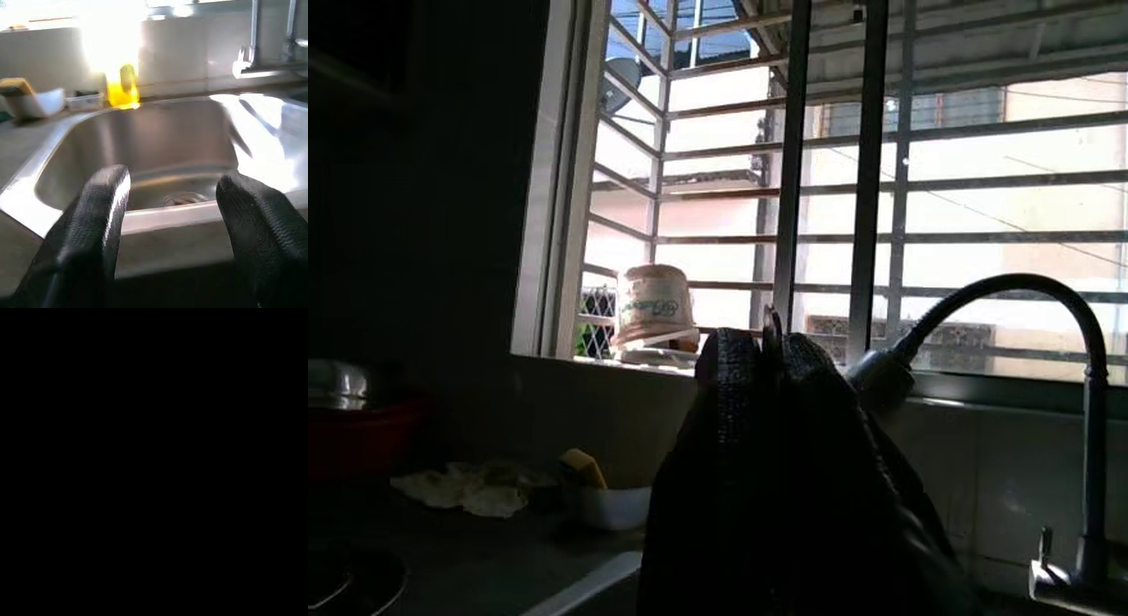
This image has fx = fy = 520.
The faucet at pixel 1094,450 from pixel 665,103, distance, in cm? About 109.9 cm.
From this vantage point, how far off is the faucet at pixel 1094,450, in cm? About 42.1 cm.
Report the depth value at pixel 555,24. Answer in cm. About 91.7 cm.
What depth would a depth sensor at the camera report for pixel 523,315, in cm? About 85.4 cm.
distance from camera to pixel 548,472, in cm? About 77.1 cm.
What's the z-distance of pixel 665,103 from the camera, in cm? About 124.1 cm.
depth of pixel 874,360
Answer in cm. About 37.6 cm.
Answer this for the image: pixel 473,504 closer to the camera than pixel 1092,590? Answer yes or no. No.
